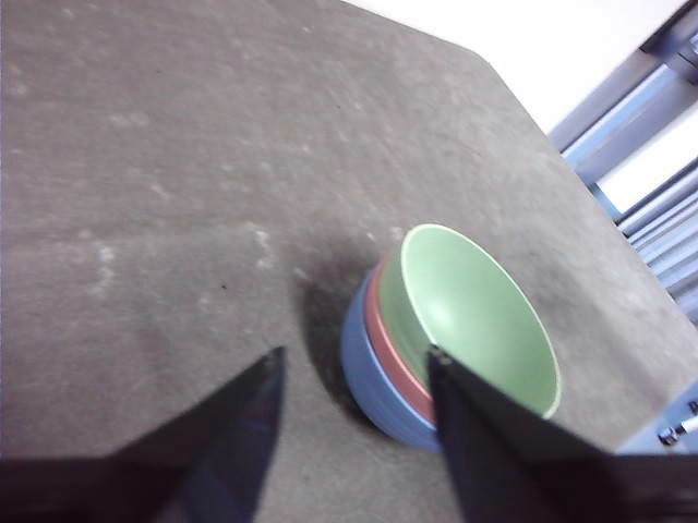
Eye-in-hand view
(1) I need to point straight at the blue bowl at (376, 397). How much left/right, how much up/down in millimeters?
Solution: You'd go 12 mm to the right and 120 mm down.
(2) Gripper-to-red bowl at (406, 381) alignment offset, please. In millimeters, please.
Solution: Shift it 29 mm to the right and 98 mm down.
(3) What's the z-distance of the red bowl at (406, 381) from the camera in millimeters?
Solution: Close to 294 mm.
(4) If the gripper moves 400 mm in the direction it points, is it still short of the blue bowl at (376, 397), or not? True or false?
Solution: False
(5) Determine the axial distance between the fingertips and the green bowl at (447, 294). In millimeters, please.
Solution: It's 268 mm.
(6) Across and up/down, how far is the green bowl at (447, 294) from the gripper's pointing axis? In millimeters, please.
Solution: In the gripper's own frame, pointing the fingers straight at the green bowl at (447, 294) calls for a shift of 76 mm to the right and 100 mm down.
